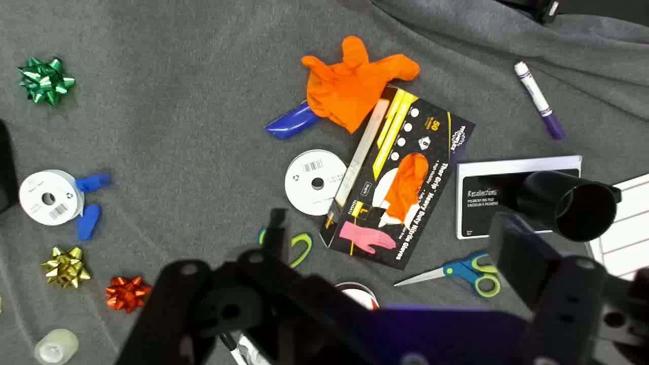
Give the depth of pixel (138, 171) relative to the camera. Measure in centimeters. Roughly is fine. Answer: 57 centimeters
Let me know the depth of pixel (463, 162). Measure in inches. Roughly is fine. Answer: 24 inches
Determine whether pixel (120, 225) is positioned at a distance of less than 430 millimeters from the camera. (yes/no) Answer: no
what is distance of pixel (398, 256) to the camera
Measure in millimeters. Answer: 571 millimeters
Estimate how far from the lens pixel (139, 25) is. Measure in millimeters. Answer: 525 millimeters
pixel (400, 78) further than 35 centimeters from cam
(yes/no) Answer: yes
